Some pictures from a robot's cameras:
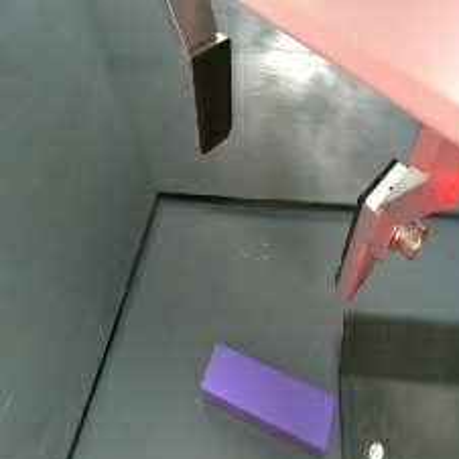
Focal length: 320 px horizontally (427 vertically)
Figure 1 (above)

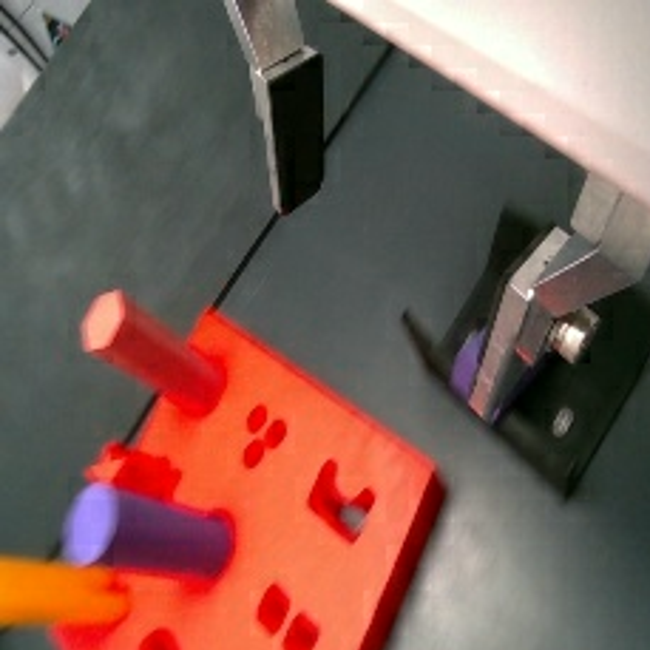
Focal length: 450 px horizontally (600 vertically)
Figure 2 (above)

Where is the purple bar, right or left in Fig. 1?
Right.
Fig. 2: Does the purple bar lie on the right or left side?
Left.
